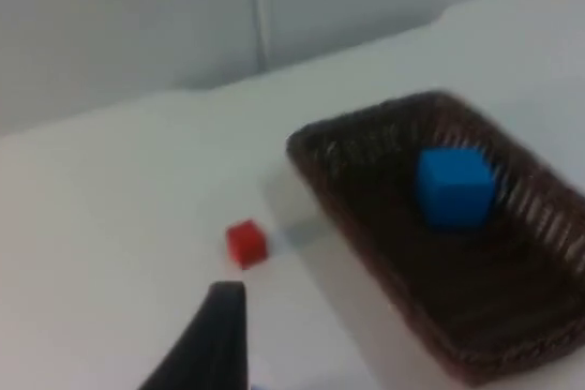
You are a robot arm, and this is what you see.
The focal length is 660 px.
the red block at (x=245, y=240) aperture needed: 3.5 centimetres.
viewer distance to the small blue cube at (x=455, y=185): 55.2 centimetres.
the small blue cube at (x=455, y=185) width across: 6.8 centimetres.
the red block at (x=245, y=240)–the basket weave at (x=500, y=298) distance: 21.2 centimetres.
